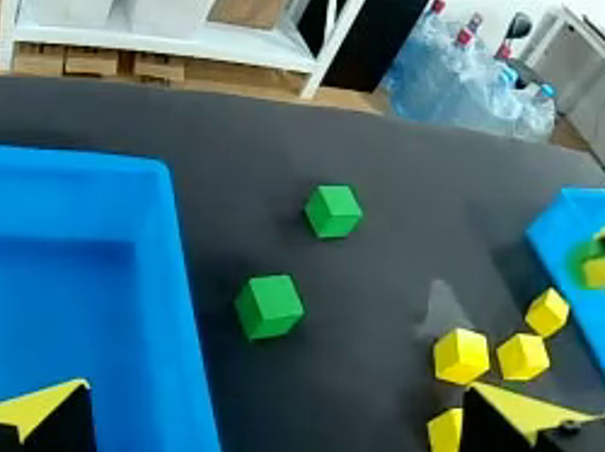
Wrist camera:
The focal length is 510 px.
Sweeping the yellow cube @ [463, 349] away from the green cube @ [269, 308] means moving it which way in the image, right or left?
Right.
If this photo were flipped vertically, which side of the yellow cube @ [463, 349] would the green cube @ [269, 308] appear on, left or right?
Left.
